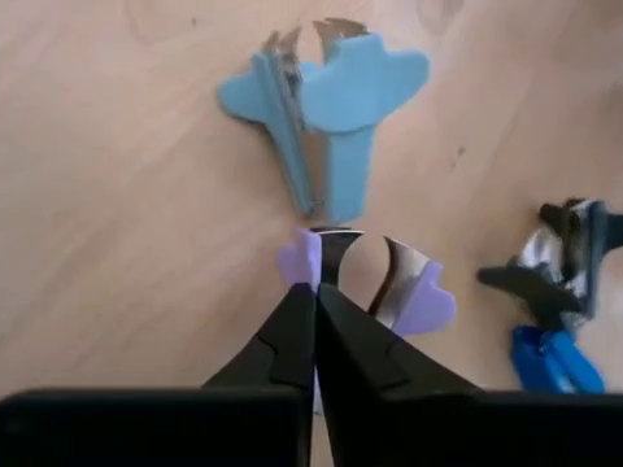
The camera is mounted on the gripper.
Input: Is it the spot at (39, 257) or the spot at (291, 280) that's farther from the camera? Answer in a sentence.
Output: That's the spot at (291, 280).
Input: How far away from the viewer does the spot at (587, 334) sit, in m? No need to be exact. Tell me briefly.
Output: Around 0.19m.
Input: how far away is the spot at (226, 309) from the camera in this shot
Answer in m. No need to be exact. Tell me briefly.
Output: 0.12m.
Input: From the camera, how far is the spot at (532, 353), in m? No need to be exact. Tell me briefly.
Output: 0.16m from the camera.
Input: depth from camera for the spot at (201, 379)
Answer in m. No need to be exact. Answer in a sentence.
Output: I'd say 0.11m.
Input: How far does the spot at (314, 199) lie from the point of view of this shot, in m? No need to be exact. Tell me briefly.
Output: Depth: 0.13m.
